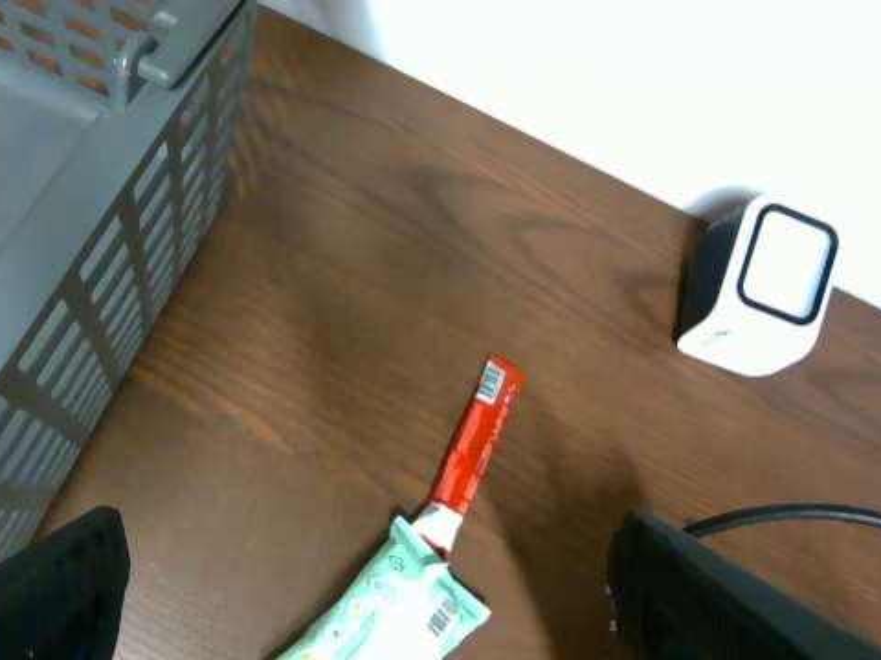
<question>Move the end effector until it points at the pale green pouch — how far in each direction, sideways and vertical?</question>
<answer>2.7cm to the right / 24.7cm down</answer>
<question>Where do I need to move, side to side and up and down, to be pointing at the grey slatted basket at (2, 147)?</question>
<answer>25.7cm to the left / 0.4cm up</answer>
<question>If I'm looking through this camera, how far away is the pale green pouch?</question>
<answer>36.8cm</answer>
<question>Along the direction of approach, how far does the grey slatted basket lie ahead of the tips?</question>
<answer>36.3cm</answer>
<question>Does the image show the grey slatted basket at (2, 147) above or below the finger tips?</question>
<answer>above</answer>
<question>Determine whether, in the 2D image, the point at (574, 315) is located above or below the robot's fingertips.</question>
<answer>above</answer>
